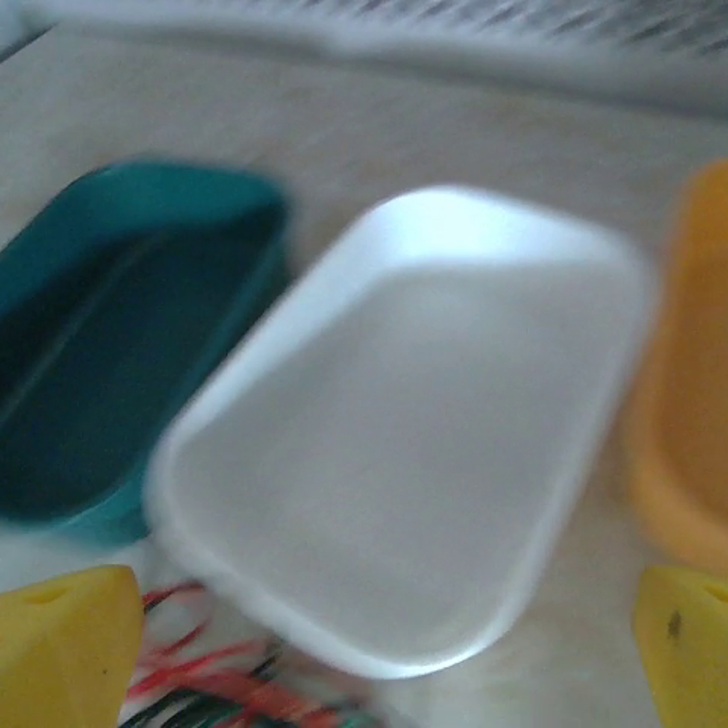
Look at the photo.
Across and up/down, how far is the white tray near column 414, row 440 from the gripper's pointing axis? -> right 1.7 cm, down 10.1 cm
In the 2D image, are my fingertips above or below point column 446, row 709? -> above
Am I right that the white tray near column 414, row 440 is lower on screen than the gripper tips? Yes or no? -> no
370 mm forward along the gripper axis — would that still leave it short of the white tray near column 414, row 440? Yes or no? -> no
